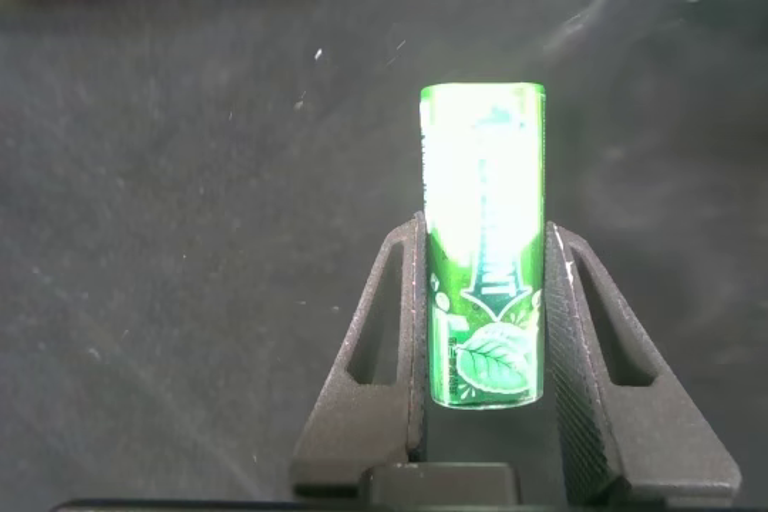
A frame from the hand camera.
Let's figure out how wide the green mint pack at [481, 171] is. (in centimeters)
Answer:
2.7 centimeters.
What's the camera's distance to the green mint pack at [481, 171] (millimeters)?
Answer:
104 millimeters.
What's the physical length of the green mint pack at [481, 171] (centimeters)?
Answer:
7.6 centimeters.
